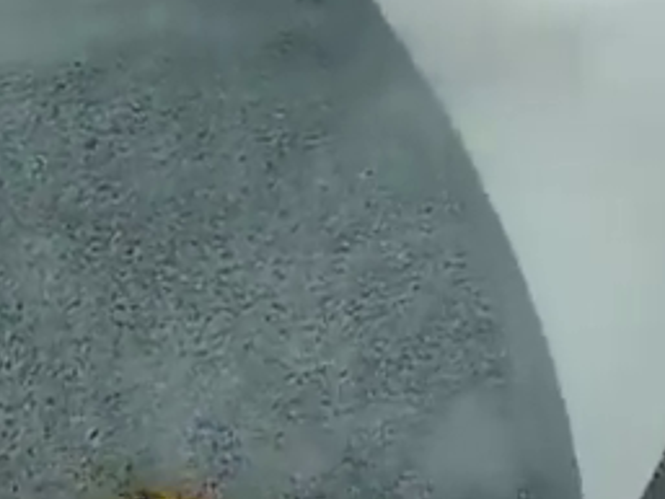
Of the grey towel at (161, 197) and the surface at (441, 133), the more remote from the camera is the surface at (441, 133).
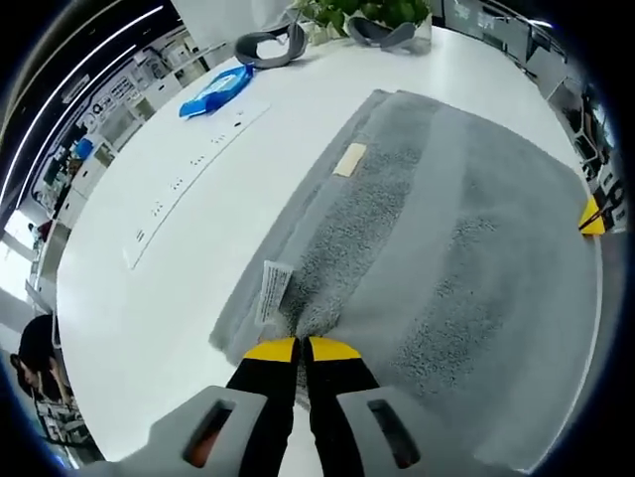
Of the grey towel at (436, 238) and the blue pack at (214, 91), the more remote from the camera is the blue pack.
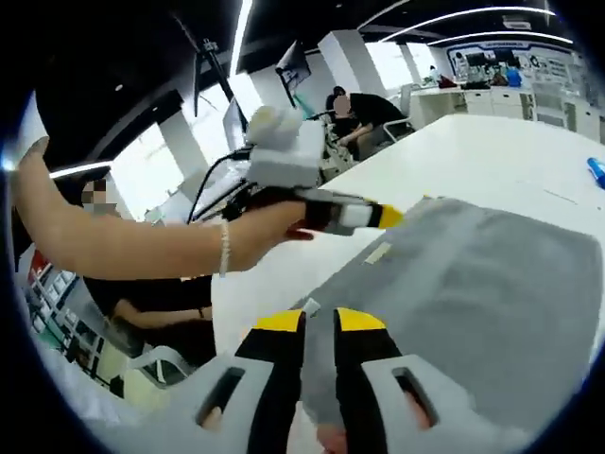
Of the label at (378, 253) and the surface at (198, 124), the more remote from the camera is the surface at (198, 124).
